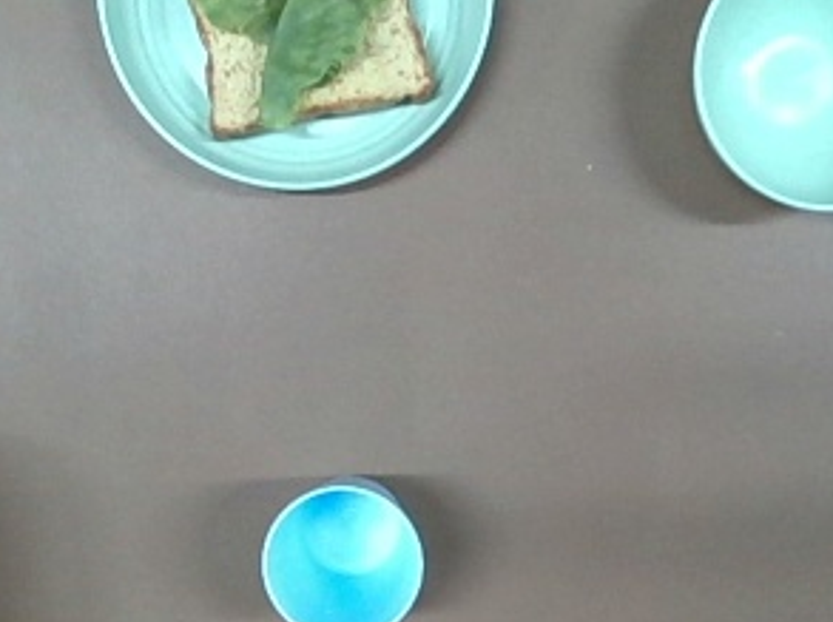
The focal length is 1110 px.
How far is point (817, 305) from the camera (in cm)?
59.3
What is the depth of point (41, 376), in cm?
59.9
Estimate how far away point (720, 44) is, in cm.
54.9
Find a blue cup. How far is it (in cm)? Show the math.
Pixel: (339, 555)
Edge pixels: (271, 600), (413, 529)
Apparent size = sqrt((413 - 271)^2 + (600 - 529)^2) = 159 px
True size ≈ 8.3 cm
Distance = focal length * true size / apparent size = 1110 * 8.3 / 159 = 57.9 cm
